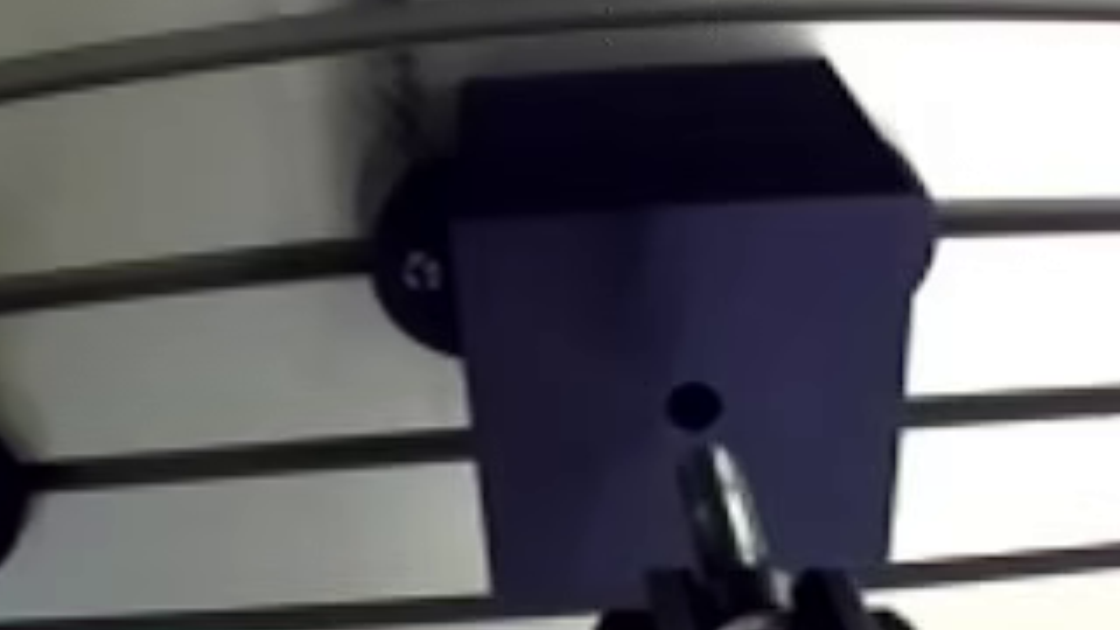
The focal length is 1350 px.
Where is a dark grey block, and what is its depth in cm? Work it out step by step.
Location: (680, 243)
Opposite edges: (467, 347), (903, 321)
Size in pixels = sqrt((903 - 467)^2 + (347 - 321)^2) = 437 px
Actual size: about 7.2 cm
Distance from the camera = focal length * actual size / size in pixels = 1350 * 7.2 / 437 = 22.2 cm
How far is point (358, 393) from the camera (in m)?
0.30
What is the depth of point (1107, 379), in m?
0.30
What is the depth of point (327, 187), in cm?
27.4
